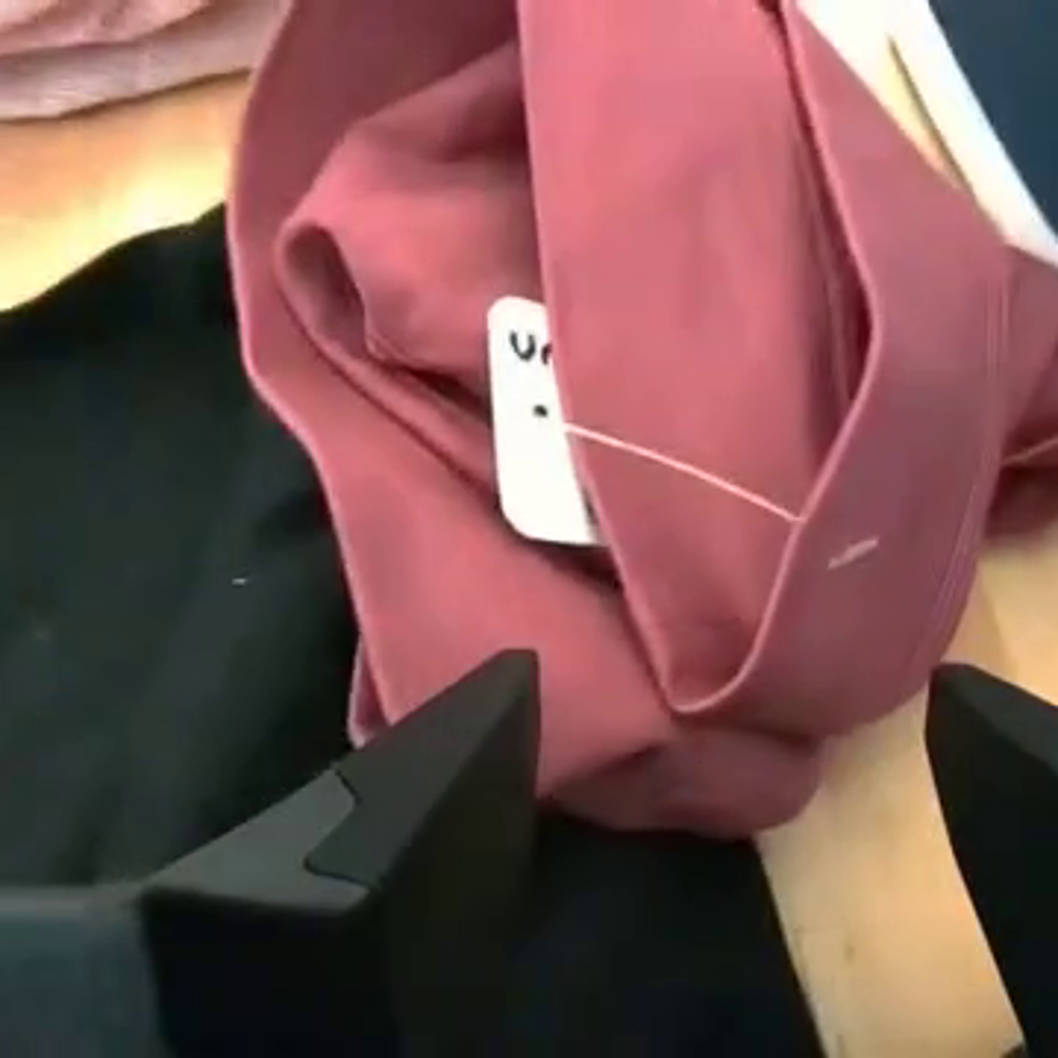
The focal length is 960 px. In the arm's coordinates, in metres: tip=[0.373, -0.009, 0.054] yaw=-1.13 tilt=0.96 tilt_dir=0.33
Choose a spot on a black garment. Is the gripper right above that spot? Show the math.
Black garment: at (36, 636)
Going straight down, the gripper lands at: (710, 759)
Gap right in the image ≈ -0.101 m
Gap up in the image ≈ 0.025 m
Image right, in the arm's axes = (cos(yaw), sin(yaw)) = (cos(-1.13), sin(-1.13)) = (0.427, -0.904)
Image up, in the arm's axes = (-sin(yaw), cos(yaw)) = (0.904, 0.427)
Move = gap right × image right + gap up × image up = -0.101 × (0.427, -0.904) + 0.025 × (0.904, 0.427) = (-0.021, 0.102) m
Target = tip + move = (0.373, -0.009) + (-0.021, 0.102) = (0.352, 0.093) m
Length of the move = √((-0.021)² + 0.102²) = 0.104 m
Lined up (within 0.02 m)? 0.104 ≥ 0.02, so no
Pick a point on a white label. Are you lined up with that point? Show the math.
White label: at (539, 486)
Going straight down, the gripper lands at: (710, 759)
Gap right in the image ≈ -0.024 m
Gap up in the image ≈ 0.033 m
Image right, in the arm's axes = (cos(yaw), sin(yaw)) = (cos(-1.13), sin(-1.13)) = (0.427, -0.904)
Image up, in the arm's axes = (-sin(yaw), cos(yaw)) = (0.904, 0.427)
Move = gap right × image right + gap up × image up = -0.024 × (0.427, -0.904) + 0.033 × (0.904, 0.427) = (0.020, 0.036) m
Target = tip + move = (0.373, -0.009) + (0.020, 0.036) = (0.393, 0.027) m
Length of the move = √(0.020² + 0.036²) = 0.041 m
Lined up (within 0.02 m)? 0.041 ≥ 0.02, so no
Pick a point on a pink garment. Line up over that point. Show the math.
Pink garment: at (650, 171)
Going straight down, the gripper lands at: (710, 759)
Gap right in the image ≈ -0.012 m
Gap up in the image ≈ 0.078 m
Image right, in the arm's axes = (cos(yaw), sin(yaw)) = (cos(-1.13), sin(-1.13)) = (0.427, -0.904)
Image up, in the arm's axes = (-sin(yaw), cos(yaw)) = (0.904, 0.427)
Move = gap right × image right + gap up × image up = -0.012 × (0.427, -0.904) + 0.078 × (0.904, 0.427) = (0.065, 0.044) m
Target = tip + move = (0.373, -0.009) + (0.065, 0.044) = (0.438, 0.035) m
Length of the move = √(0.065² + 0.044²) = 0.078 m
Lined up already (within 0.02 m)? 0.078 ≥ 0.02, so no
